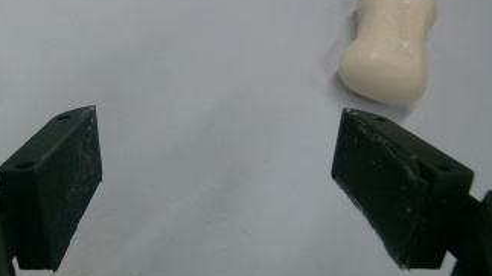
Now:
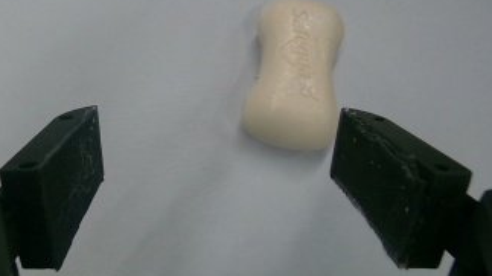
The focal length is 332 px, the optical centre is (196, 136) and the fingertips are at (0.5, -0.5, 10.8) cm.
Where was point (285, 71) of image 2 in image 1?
[386, 32]
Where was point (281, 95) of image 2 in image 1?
[381, 48]
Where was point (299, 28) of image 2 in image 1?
[400, 1]
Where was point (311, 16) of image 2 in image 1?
out of view
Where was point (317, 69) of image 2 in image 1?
[414, 34]
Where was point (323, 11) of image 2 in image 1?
out of view
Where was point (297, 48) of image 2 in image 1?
[398, 16]
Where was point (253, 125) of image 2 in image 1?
[349, 74]
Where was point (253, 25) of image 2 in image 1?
[352, 2]
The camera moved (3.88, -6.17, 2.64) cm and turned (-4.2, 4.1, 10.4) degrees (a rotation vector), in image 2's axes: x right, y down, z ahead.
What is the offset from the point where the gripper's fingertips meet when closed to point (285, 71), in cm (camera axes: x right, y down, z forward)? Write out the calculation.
Match in image 1: (386, 32)
Lens distortion: small
Corrected for the turn = (386, 32) rotated by (4.2, -4.1, -10.4) degrees = (337, -22)
Disparity in y = -22 - 71 = -93 px
Pixels from centre = -22 - 136 = -158 px
Depth = (focal length * move down - pixels from centre * move ahead) / disparity = (332 * (-6.17) - (-158) * 2.64) / (-93) = (-2048.44 - (-417.12)) / (-93) = -1631.32 / (-93) = 17.5 cm
Right of the camera = (x - centre x) * depth / focal length = (285 - 196) * 17.5 / 332 = 4.7 cm
Down from the camera = (y - centre y) * depth / focal length = (71 - 136) * 17.5 / 332 = -3.4 cm
Offset = (right, down, depth) - fingertips = (4.7, -3.4, 17.5) - (0.5, -0.5, 10.8) = (4.2, -2.9, 6.7) cm
Between the fingers? no
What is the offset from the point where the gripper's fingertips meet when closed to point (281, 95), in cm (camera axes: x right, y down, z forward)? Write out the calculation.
Match in image 1: (381, 48)
Lens distortion: small
Corrected for the turn = (381, 48) rotated by (4.2, -4.1, -10.4) degrees = (335, -5)
Disparity in y = -5 - 95 = -100 px
Pixels from centre = -5 - 136 = -141 px
Depth = (focal length * move down - pixels from centre * move ahead) / disparity = (332 * (-6.17) - (-141) * 2.64) / (-100) = (-2048.44 - (-372.24)) / (-100) = -1676.2 / (-100) = 16.8 cm
Right of the camera = (x - centre x) * depth / focal length = (281 - 196) * 16.8 / 332 = 4.3 cm
Down from the camera = (y - centre y) * depth / focal length = (95 - 136) * 16.8 / 332 = -2.1 cm
Offset = (right, down, depth) - fingertips = (4.3, -2.1, 16.8) - (0.5, -0.5, 10.8) = (3.8, -1.6, 6.0) cm
Between the fingers? no
